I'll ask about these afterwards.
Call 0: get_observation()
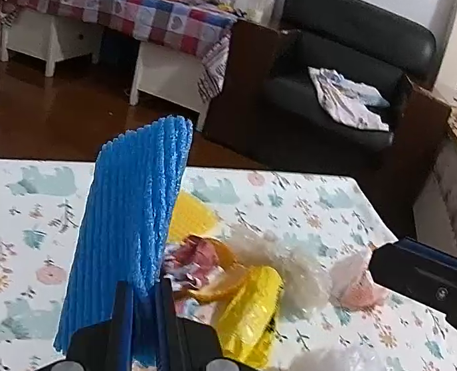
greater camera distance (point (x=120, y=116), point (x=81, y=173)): point (x=120, y=116)
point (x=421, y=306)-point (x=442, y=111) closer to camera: point (x=421, y=306)
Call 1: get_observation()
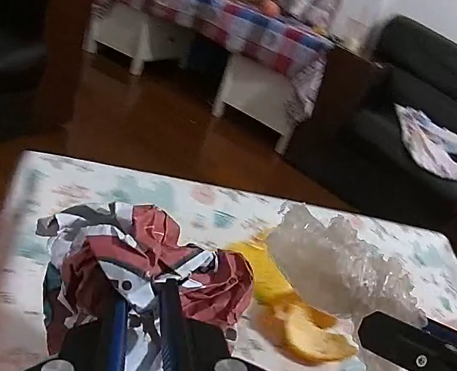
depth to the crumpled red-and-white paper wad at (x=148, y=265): 11.6 cm
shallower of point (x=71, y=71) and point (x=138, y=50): point (x=71, y=71)
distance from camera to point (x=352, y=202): 160.3 cm
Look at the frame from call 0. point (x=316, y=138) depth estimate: 155.8 cm
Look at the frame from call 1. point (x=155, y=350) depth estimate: 11.9 cm
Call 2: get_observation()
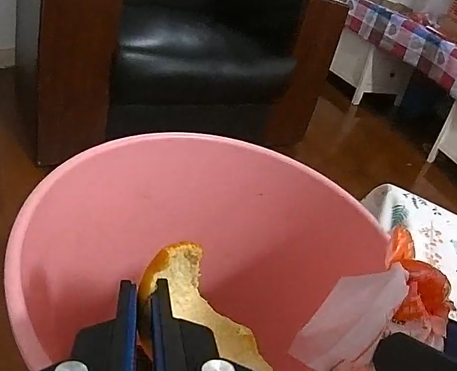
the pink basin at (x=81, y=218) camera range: 23.7 cm
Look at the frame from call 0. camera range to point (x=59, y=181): 37.7 cm
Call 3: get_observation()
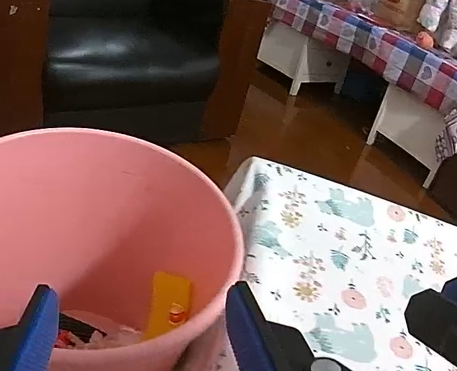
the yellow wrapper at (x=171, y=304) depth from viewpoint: 32.8 cm
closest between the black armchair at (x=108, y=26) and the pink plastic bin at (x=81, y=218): the pink plastic bin
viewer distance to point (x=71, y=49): 101.1 cm
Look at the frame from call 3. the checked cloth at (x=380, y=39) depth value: 167.0 cm
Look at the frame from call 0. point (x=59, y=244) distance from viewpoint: 31.6 cm
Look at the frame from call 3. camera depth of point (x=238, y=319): 10.8 cm
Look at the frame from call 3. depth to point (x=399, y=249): 38.9 cm
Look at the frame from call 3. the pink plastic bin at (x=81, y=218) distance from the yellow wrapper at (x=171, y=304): 12.4 cm
